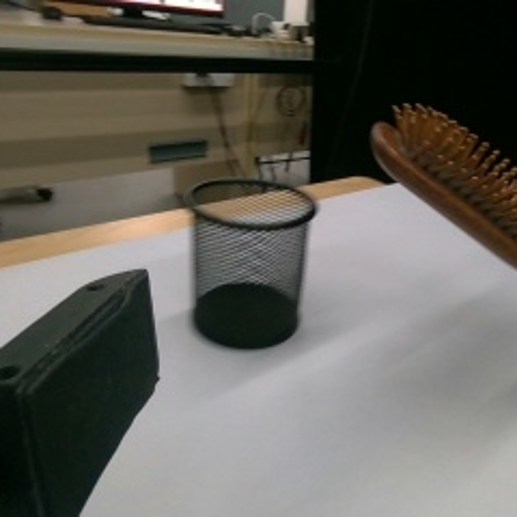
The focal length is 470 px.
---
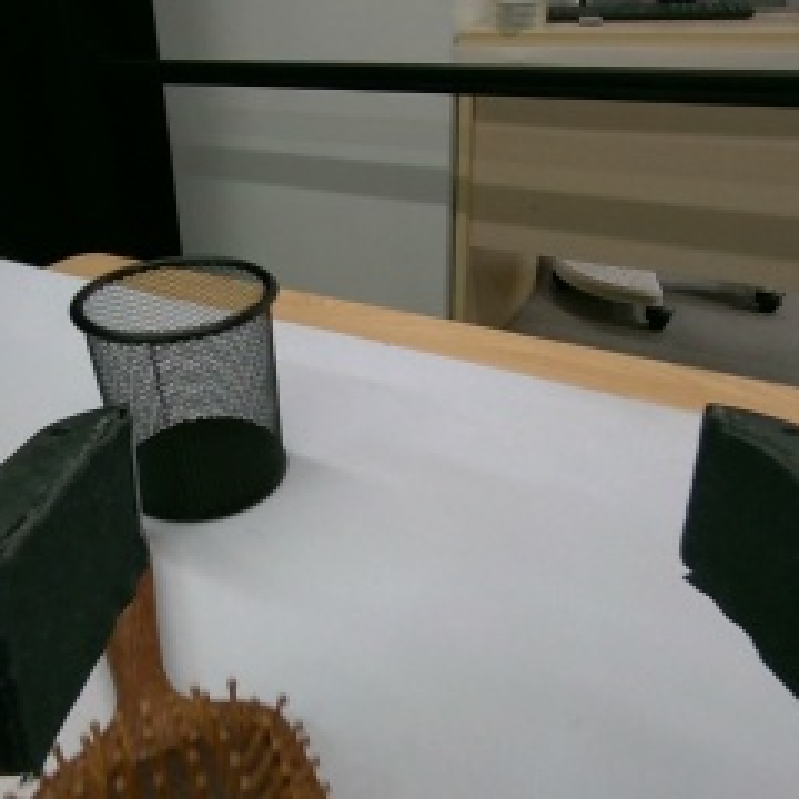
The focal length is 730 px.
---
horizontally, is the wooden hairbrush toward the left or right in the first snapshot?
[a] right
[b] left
[a] right
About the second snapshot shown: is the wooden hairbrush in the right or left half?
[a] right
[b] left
[b] left
